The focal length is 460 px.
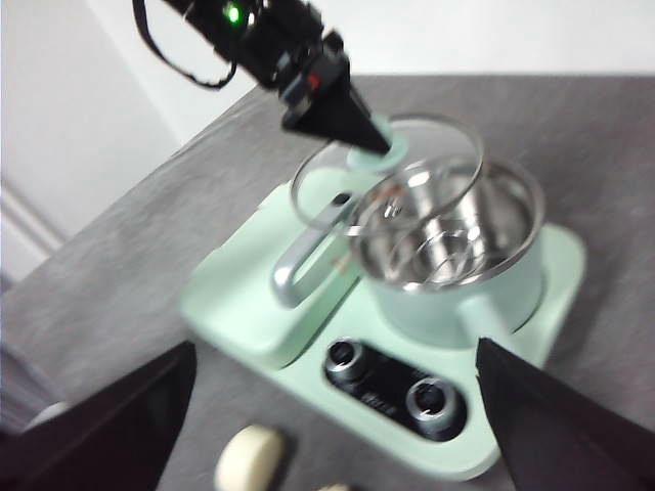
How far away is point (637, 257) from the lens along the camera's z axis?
0.447 meters

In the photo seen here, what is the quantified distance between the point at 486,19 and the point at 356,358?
1.975ft

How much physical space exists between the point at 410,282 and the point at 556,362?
0.553ft

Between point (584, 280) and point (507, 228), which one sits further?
point (584, 280)

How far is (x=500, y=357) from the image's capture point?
0.108m

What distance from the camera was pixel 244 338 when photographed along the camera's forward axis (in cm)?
42.8

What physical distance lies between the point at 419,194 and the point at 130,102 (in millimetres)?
1395

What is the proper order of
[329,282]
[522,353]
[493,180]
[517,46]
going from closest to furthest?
[522,353]
[493,180]
[329,282]
[517,46]

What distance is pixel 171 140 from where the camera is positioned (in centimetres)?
165.4

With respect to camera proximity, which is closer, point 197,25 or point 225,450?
point 197,25

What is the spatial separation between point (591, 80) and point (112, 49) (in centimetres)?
135.1

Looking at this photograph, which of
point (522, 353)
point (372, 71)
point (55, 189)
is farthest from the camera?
point (55, 189)

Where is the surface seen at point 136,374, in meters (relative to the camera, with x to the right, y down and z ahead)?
(-0.043, 0.028, 0.101)

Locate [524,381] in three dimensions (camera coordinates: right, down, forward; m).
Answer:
(0.039, 0.028, 0.096)

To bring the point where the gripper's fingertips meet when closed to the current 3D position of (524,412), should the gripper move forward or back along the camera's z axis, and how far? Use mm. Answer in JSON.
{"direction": "back", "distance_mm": 28}

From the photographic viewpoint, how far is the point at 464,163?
39.1 cm

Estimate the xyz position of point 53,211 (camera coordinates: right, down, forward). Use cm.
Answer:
(-86.6, -10.1, 142.6)

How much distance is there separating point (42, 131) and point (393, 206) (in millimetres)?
1326

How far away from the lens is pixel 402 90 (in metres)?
0.840

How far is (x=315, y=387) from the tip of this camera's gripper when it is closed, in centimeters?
29.4

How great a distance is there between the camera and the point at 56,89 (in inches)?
52.85

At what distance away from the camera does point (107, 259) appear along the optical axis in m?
0.765

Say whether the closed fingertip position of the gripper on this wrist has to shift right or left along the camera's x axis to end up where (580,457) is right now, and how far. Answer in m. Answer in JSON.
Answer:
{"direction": "right", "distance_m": 0.040}

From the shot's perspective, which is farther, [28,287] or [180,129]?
[180,129]

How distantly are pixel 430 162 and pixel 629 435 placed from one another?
13.89 inches

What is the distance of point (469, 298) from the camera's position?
33.1 cm

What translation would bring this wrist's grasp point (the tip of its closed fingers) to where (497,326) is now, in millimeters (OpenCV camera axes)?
(109, 27, 192)
